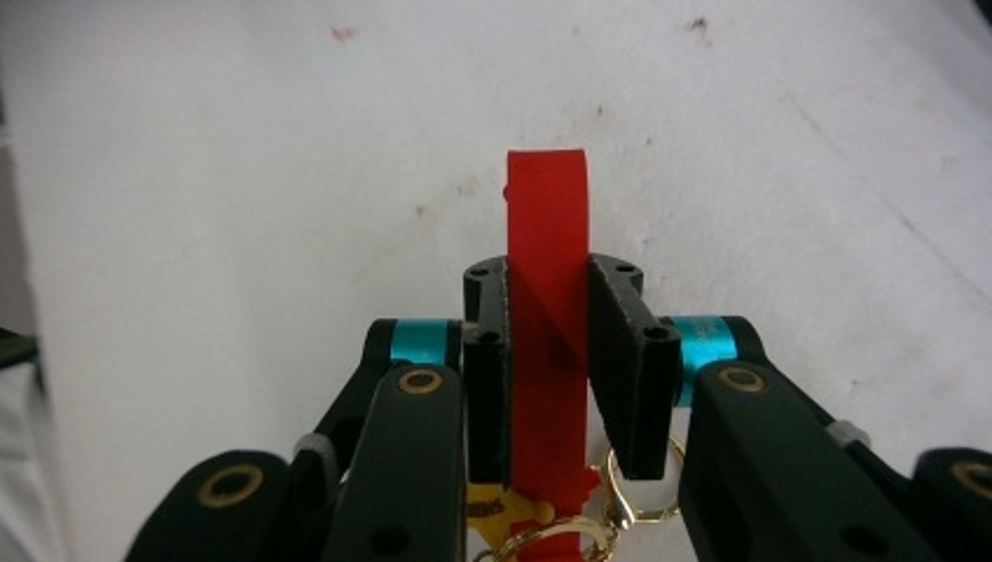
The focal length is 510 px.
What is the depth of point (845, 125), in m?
0.161
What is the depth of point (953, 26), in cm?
16.6
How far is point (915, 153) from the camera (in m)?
0.154
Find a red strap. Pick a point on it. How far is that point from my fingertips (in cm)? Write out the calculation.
Where the fingertips would meet: at (535, 319), depth ≈ 11.2 cm
Red strap: at (546, 190), depth ≈ 10.7 cm
Ahead = object depth - fingertip depth = 10.7 - 11.2 = -0.5 cm
Right of the fingertips ≈ 0.2 cm
Down from the fingertips ≈ -2.8 cm
Distance = √(ahead² + right² + down²) = √((-0.5)² + 0.2² + (-2.8)²) = 2.9 cm
